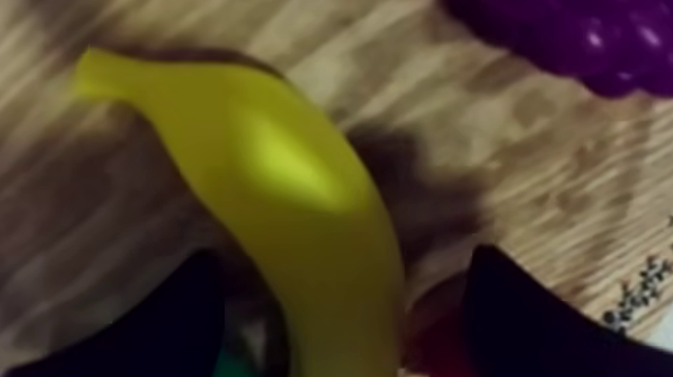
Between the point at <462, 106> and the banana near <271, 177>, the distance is 65 millimeters.
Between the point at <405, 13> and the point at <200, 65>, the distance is 55 millimeters.
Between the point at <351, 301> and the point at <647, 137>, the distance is 118 millimeters.
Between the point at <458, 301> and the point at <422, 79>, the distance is 76 millimeters.
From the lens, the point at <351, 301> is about 126 millimeters away.
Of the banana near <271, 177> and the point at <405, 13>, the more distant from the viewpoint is the point at <405, 13>.
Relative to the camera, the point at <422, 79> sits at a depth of 146 millimeters.
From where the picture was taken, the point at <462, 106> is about 151 millimeters away.
